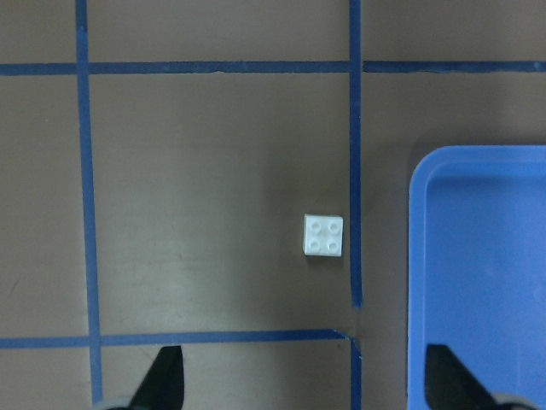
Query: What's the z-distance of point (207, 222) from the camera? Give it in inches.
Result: 14.2 inches
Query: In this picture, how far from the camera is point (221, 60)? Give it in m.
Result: 0.350 metres
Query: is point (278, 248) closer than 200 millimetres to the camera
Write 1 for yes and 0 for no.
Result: 0
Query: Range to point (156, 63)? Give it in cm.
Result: 34.8 centimetres
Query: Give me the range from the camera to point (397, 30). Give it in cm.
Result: 35.1 centimetres
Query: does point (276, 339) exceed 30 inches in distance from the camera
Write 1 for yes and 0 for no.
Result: 0
